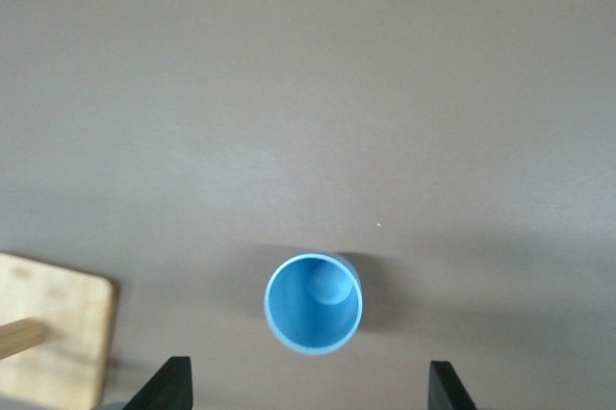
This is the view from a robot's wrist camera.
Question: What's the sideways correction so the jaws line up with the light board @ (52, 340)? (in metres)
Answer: Left by 0.310 m.

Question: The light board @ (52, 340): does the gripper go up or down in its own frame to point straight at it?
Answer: Down.

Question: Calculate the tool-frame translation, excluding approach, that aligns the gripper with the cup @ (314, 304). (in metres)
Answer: Left by 0.012 m, down by 0.035 m.

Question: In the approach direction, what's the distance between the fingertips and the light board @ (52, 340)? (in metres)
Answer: 0.279 m.

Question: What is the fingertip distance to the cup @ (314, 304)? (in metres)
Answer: 0.249 m.

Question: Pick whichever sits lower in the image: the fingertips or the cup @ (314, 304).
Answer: The fingertips.

